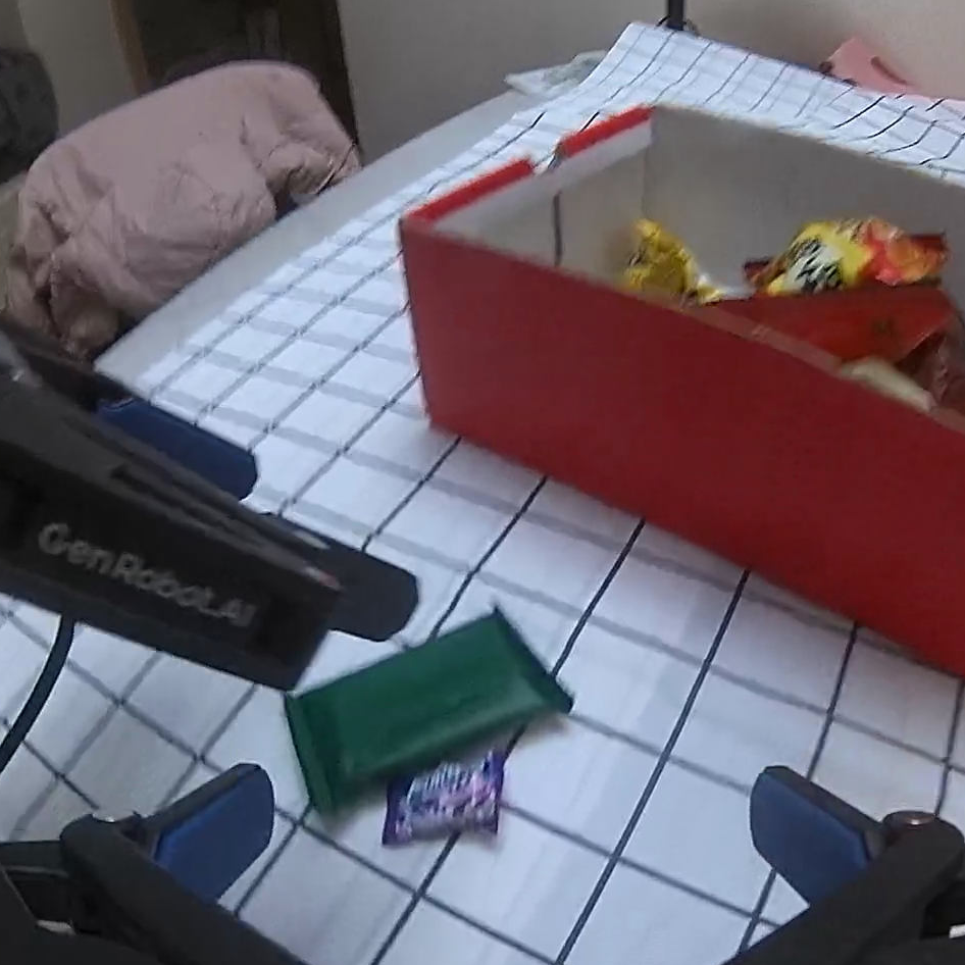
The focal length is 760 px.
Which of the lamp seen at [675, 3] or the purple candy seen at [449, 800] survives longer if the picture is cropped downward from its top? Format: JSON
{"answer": "the purple candy"}
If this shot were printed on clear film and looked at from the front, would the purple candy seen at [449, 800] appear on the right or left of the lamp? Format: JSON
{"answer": "left"}
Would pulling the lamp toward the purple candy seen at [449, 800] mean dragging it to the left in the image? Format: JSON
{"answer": "yes"}
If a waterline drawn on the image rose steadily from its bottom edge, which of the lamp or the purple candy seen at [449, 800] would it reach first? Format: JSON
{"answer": "the purple candy"}
